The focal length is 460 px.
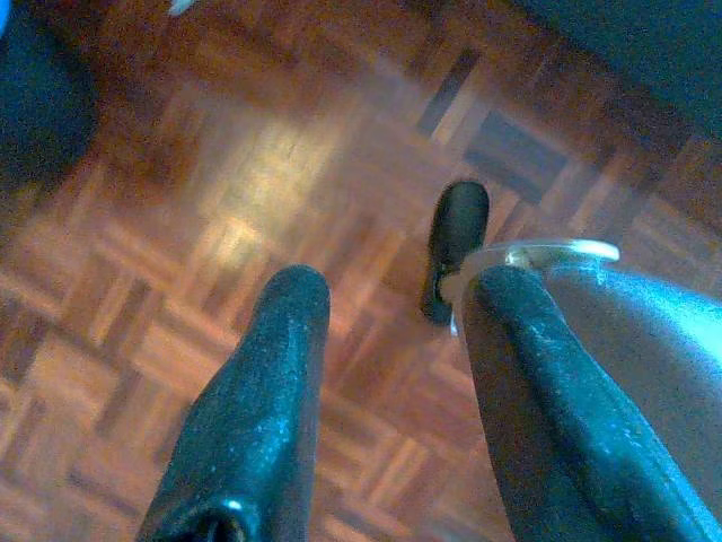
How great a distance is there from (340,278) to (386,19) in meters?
0.357

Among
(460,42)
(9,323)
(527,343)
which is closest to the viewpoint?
(527,343)

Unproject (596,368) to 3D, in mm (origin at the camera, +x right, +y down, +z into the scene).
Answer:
(33, 14, 64)

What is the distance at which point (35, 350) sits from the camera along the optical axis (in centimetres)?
67.5

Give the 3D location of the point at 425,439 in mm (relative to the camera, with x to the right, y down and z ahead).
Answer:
(95, 257, 688)

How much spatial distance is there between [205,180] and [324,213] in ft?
0.568

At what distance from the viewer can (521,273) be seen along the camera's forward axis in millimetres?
93

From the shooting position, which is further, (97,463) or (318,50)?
(97,463)

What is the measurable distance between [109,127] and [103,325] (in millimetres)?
287

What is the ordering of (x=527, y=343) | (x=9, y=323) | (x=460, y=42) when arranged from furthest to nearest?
(x=9, y=323) > (x=460, y=42) > (x=527, y=343)

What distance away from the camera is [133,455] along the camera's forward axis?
69.4 cm

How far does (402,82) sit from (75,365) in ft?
2.072

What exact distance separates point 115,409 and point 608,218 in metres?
0.781

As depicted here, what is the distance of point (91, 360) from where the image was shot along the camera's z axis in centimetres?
67.6

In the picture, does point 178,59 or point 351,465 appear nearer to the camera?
point 178,59

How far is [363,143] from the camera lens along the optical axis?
0.625 metres

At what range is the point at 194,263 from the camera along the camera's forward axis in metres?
0.653

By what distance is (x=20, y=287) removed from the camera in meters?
0.664

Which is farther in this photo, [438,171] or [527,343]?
[438,171]

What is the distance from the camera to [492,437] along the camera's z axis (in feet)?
0.271

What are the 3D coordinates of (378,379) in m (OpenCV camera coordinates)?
(0.022, 0.162, 0.675)

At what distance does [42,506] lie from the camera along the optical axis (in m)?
0.707

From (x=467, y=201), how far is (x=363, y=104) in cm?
19.5
